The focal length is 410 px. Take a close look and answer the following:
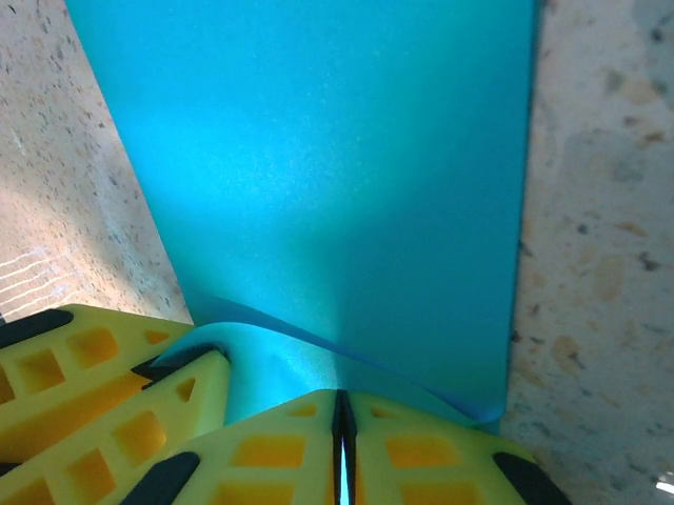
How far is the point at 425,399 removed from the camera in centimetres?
7.5

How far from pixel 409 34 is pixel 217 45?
0.04 meters

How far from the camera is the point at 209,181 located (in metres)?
0.09

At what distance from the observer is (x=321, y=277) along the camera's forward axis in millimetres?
78

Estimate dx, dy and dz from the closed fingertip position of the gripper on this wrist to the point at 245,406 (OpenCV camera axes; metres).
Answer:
(-0.030, 0.011, 0.033)

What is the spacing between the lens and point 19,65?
0.425ft

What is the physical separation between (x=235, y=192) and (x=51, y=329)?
66 millimetres

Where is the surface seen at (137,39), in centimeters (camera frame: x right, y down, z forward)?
(-4.0, -4.4, 8.2)

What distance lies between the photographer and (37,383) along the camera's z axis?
9.8cm

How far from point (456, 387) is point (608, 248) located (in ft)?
0.11

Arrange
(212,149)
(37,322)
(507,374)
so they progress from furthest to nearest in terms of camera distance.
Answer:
(37,322) → (212,149) → (507,374)

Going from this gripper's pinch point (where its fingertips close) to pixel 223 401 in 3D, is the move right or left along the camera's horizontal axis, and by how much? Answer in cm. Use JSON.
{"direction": "left", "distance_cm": 3.3}

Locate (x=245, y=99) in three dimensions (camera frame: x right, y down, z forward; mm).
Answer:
(-16, -27, 70)

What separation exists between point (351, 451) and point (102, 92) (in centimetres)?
10.0

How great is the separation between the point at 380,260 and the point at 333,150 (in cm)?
1.9

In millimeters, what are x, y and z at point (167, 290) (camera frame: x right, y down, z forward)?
(-56, 11, 134)

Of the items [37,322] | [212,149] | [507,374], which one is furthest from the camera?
[37,322]

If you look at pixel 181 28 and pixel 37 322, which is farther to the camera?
pixel 37 322

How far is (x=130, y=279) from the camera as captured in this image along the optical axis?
0.501 feet

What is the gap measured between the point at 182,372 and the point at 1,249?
31.0 cm

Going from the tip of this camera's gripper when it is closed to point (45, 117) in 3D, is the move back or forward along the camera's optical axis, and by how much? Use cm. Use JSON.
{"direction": "forward", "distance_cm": 4.2}

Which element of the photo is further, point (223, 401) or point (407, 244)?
point (223, 401)

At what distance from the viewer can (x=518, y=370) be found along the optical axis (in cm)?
6.0

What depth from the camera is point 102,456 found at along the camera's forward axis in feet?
0.29

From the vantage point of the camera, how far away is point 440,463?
6.6 cm

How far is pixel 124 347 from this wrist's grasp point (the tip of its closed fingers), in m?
0.06
